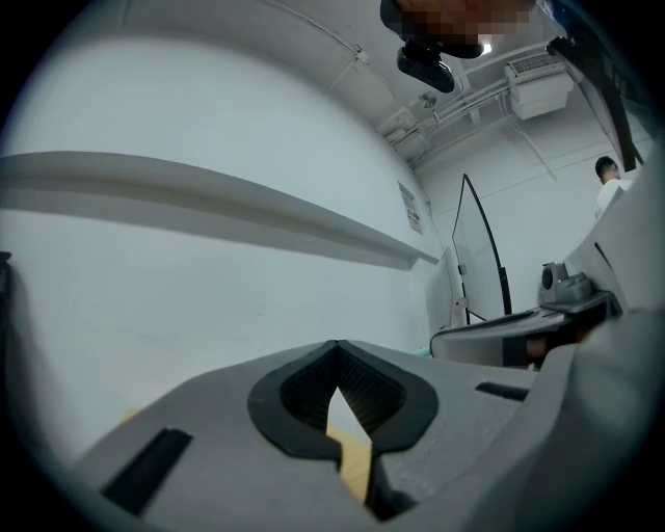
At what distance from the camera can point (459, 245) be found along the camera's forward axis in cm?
142.0

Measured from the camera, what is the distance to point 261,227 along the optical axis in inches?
24.23

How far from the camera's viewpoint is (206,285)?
1.437ft

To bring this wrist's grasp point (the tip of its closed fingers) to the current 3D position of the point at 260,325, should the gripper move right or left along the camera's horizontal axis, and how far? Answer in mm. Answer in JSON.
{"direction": "left", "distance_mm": 280}

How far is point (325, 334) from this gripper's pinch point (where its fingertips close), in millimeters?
649

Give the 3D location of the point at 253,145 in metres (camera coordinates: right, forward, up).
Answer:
(-0.315, 0.481, 0.463)

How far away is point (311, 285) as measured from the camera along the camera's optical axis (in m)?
0.71

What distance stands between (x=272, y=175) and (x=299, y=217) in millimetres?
239

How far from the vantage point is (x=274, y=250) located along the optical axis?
25.01 inches

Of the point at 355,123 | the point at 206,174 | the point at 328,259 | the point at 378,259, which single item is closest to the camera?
the point at 206,174

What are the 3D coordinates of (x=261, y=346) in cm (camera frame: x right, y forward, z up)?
(-26.7, 50.6, -29.7)

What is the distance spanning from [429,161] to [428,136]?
411 mm

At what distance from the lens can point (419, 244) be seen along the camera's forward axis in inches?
54.67

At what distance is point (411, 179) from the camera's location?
6.478 feet

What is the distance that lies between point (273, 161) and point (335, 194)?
318mm

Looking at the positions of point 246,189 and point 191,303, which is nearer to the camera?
point 191,303

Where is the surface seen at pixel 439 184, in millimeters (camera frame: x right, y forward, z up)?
(1572, 1954, 1220)

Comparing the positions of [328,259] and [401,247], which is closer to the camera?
[328,259]

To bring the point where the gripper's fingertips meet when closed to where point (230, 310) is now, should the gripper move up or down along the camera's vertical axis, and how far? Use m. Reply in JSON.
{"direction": "down", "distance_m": 0.101}

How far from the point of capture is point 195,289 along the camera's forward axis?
0.41 meters

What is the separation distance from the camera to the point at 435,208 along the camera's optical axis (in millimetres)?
2007

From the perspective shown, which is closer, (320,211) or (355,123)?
(320,211)

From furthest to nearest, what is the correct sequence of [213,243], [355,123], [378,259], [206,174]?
1. [355,123]
2. [378,259]
3. [213,243]
4. [206,174]

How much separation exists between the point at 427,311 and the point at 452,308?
660mm

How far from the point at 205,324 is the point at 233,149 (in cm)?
61.1

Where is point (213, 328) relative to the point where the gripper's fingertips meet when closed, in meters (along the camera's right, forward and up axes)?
(-0.405, 0.310, -0.156)

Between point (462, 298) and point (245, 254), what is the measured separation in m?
2.12
